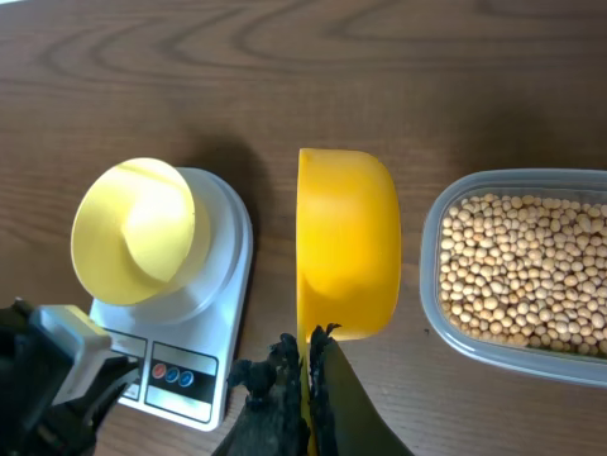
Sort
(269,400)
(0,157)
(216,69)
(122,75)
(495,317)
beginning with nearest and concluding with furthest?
(269,400) < (495,317) < (216,69) < (122,75) < (0,157)

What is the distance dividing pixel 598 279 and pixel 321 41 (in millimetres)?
310

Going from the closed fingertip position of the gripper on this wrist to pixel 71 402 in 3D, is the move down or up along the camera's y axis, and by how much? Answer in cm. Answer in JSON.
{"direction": "down", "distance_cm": 7.1}

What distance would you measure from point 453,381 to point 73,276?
1.252 feet

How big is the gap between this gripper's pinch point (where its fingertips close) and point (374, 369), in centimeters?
24.7

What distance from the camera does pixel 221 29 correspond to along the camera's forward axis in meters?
0.447

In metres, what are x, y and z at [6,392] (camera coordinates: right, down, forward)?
(-0.158, 0.088, 0.214)

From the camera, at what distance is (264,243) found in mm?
373

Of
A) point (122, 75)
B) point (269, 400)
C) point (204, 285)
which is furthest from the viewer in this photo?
point (122, 75)

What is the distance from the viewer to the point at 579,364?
8.98 inches

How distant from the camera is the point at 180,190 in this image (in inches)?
13.27

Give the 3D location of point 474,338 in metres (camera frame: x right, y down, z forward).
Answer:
(0.102, 0.066, 0.246)

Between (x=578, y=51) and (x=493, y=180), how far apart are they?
0.167 m

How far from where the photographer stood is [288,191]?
378mm

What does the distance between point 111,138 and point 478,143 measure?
0.382 metres

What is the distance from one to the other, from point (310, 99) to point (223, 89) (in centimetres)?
9.9

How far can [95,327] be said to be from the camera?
0.230 meters

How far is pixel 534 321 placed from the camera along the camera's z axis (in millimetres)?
249

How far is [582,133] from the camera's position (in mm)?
318

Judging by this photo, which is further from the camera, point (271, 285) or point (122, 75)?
point (122, 75)

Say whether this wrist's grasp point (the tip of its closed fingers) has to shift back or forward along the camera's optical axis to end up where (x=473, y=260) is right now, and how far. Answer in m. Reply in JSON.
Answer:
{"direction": "forward", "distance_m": 0.169}

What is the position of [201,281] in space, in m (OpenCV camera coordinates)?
(-0.084, 0.044, 0.336)

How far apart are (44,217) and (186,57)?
244 mm

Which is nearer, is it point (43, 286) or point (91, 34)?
point (43, 286)

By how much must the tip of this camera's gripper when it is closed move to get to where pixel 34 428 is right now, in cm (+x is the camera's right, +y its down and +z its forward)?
(-14.2, 7.4, 12.1)

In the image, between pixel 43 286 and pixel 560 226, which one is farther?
pixel 43 286

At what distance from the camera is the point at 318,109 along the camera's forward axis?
0.389 metres
